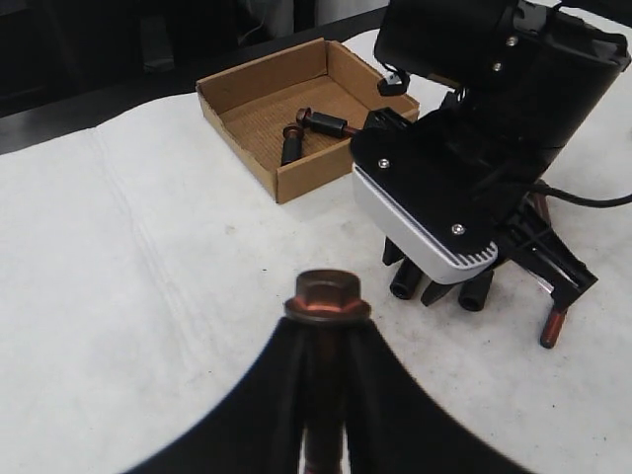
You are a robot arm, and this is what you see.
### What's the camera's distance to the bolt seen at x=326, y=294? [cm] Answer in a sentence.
The bolt seen at x=326, y=294 is at a depth of 10.9 centimetres.

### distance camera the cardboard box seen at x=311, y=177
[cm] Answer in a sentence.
From the look of it, the cardboard box seen at x=311, y=177 is 41.4 centimetres from the camera.

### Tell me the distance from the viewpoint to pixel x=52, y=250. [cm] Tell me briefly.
Pixel x=52, y=250 sits 38.4 centimetres from the camera.

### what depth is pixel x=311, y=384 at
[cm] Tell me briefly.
The camera depth at pixel x=311, y=384 is 10.6 centimetres.

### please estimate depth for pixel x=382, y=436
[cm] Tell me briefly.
The depth of pixel x=382, y=436 is 6.9 centimetres.

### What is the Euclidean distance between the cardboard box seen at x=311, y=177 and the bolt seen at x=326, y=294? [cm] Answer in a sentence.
The actual distance between the cardboard box seen at x=311, y=177 and the bolt seen at x=326, y=294 is close to 31.0 centimetres.

